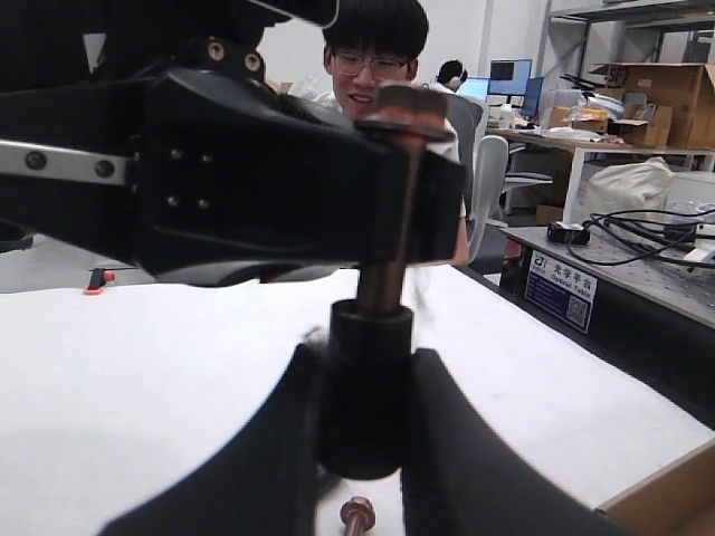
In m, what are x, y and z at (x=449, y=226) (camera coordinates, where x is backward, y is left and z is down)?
(-0.110, -0.017, -0.004)

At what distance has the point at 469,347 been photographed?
52.9 centimetres

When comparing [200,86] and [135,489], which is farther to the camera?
[135,489]

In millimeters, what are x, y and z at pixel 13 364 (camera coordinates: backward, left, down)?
(-457, 296, 100)

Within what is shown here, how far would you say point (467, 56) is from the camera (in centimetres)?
374.1

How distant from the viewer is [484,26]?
3707 millimetres

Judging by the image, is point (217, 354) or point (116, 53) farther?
point (217, 354)

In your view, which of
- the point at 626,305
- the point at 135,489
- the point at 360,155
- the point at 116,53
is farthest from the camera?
the point at 626,305

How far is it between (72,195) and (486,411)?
14.34 inches

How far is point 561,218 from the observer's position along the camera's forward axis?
9.872 ft

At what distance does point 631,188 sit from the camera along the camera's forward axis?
2561mm

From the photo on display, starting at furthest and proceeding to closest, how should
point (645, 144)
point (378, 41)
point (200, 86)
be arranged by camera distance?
point (645, 144)
point (378, 41)
point (200, 86)

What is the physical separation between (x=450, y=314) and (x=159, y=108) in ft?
1.675

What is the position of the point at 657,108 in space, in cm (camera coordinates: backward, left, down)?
(-269.6, -142.6, -67.3)

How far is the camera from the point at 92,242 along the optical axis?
0.461ft

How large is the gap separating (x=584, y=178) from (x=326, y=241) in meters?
2.949

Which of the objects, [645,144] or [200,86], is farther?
[645,144]

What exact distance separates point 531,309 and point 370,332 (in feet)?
1.859

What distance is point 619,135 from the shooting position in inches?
109.00

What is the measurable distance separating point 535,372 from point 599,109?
2.622 metres

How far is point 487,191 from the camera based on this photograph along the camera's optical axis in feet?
4.307

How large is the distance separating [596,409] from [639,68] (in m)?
2.917

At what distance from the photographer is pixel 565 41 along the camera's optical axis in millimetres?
3901
